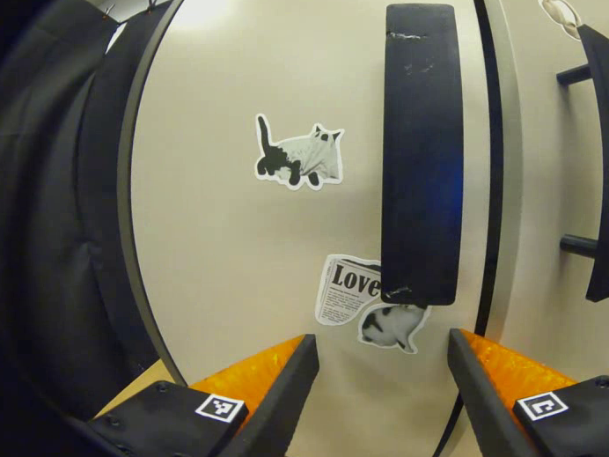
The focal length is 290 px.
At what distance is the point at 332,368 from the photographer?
176mm

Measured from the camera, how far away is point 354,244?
0.157 metres

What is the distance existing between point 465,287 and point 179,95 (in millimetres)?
252

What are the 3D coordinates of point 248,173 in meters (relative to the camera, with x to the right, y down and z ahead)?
(-0.036, -0.037, 0.170)

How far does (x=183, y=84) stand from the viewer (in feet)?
0.589

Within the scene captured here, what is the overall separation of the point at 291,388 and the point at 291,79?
188 mm

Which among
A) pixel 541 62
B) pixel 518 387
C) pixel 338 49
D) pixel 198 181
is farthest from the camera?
pixel 198 181

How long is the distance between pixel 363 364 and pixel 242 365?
9.0 cm

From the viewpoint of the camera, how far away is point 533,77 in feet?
0.304

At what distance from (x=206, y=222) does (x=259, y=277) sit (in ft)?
0.180

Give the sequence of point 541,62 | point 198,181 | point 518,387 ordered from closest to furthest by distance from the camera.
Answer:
point 518,387, point 541,62, point 198,181

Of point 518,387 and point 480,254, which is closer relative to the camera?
point 518,387

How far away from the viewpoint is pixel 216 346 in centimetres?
20.4

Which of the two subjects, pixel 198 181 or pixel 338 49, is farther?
pixel 198 181

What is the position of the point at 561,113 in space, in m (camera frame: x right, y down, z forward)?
(0.135, -0.072, 0.092)

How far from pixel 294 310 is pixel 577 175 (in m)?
0.197

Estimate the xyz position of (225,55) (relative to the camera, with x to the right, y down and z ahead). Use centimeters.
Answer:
(-6.9, -13.9, 16.6)

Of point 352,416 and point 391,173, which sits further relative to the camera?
point 352,416

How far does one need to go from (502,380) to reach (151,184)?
25.7cm

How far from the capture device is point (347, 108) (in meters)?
0.146

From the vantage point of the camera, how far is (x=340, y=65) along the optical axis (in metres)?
0.143

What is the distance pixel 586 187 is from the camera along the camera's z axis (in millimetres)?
96

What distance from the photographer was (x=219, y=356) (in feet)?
0.673
